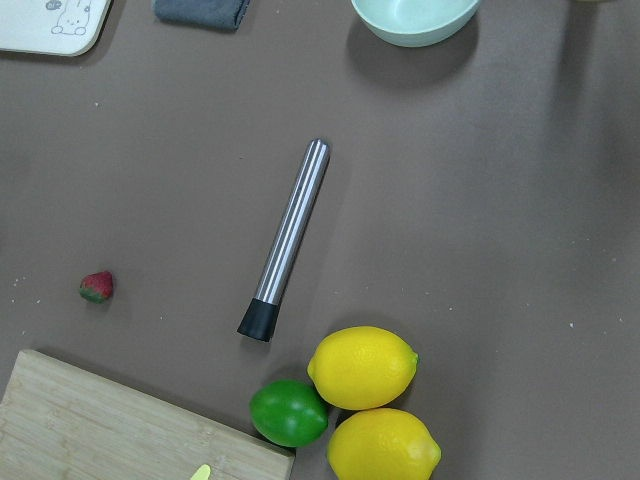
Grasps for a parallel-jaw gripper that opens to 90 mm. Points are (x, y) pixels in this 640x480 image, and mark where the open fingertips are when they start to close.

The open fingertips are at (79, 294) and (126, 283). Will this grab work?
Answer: Yes

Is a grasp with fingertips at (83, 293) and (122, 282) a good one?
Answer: Yes

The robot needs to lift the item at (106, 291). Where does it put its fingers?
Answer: [[96, 312], [108, 264]]

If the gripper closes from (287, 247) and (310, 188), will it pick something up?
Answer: No

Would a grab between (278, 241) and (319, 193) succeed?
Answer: No

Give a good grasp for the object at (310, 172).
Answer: [[271, 232], [311, 243]]

